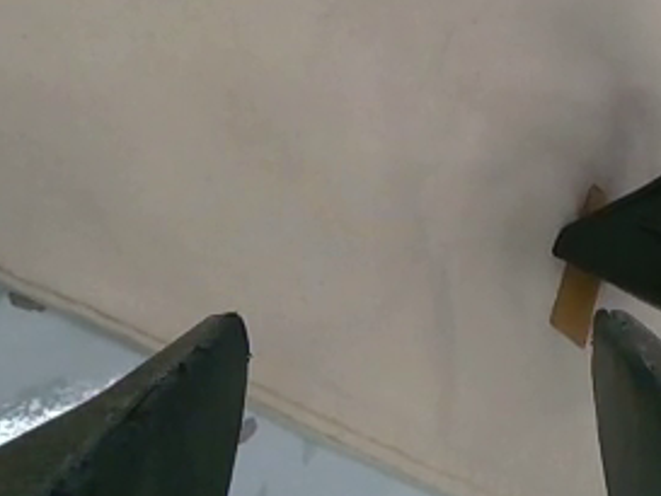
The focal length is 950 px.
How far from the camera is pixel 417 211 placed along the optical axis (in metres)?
0.297

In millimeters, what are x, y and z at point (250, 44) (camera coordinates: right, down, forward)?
(-21, -54, 254)

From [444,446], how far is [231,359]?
181 mm

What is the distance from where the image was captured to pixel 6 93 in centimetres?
21.6

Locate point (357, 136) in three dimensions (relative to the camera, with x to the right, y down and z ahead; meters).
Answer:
(0.008, -0.033, 0.280)

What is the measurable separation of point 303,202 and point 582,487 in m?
0.173

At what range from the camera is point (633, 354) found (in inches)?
4.61

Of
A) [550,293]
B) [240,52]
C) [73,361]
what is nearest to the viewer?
[73,361]

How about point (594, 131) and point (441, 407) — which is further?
point (594, 131)

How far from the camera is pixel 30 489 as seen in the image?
88mm

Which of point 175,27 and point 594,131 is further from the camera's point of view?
point 594,131

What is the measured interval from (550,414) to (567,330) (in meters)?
0.032

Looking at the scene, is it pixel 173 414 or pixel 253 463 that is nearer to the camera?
pixel 173 414

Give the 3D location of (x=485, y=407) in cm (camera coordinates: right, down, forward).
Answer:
(5.3, 5.4, 32.2)

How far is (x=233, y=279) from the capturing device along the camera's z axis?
25.6 centimetres

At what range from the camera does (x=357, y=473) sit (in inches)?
11.38

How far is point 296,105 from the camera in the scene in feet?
0.871

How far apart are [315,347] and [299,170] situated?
0.164 feet

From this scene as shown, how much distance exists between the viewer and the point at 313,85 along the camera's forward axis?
26.9 centimetres

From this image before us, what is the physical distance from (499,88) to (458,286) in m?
0.071

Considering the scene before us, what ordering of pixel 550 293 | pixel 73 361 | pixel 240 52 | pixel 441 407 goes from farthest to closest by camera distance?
pixel 550 293, pixel 441 407, pixel 240 52, pixel 73 361

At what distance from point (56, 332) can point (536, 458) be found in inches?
7.30

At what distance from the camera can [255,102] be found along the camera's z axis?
0.842 feet
